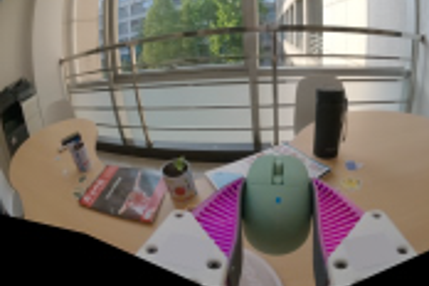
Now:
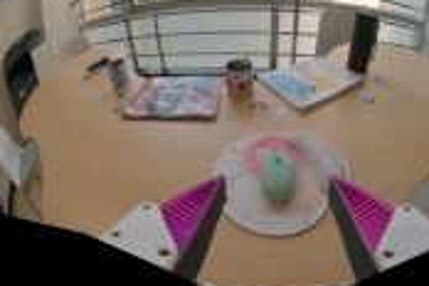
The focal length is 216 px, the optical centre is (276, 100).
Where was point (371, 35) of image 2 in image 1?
[339, 112]
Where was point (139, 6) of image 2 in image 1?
[122, 75]
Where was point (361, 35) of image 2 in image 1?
[325, 116]
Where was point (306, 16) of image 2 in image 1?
[285, 86]
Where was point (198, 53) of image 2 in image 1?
[180, 128]
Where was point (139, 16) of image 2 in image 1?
[122, 86]
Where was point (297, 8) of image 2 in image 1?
[275, 79]
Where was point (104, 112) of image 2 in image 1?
[68, 192]
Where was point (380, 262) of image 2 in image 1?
on the gripper
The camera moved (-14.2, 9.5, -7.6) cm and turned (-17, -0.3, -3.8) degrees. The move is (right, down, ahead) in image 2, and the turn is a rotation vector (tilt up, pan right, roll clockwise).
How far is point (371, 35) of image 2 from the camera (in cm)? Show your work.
Match in image 1: (339, 112)
Lens distortion: too large to triangulate
Depth by eye ≈ 64.6 cm
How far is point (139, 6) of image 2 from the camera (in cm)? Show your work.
Match in image 1: (122, 75)
Lens distortion: too large to triangulate
Depth by eye ≈ 169.4 cm
